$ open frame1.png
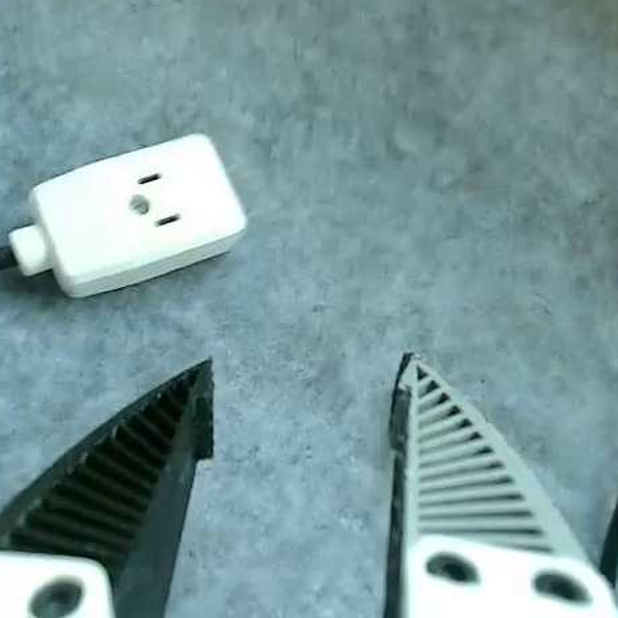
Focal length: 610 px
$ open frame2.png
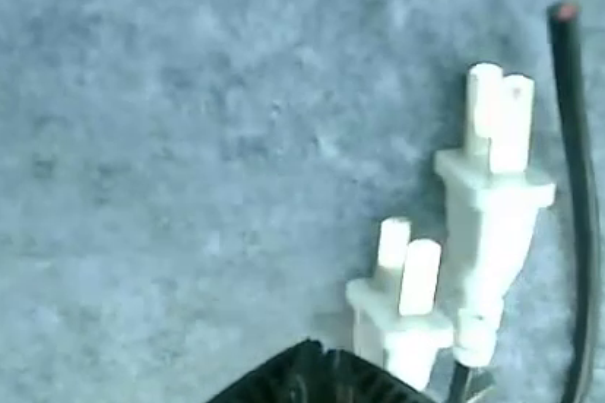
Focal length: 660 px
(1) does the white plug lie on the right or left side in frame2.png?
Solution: right
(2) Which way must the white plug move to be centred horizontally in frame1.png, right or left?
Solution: right
